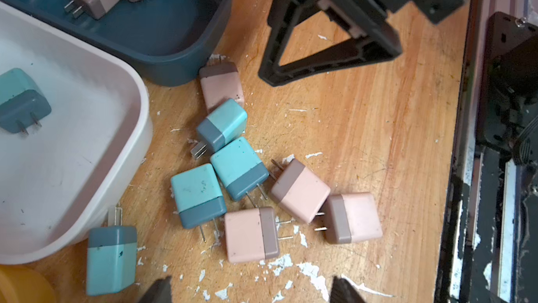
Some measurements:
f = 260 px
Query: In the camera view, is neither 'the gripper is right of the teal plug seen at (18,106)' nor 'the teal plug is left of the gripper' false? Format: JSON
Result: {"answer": "yes"}
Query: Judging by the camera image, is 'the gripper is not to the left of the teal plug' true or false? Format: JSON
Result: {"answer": "true"}
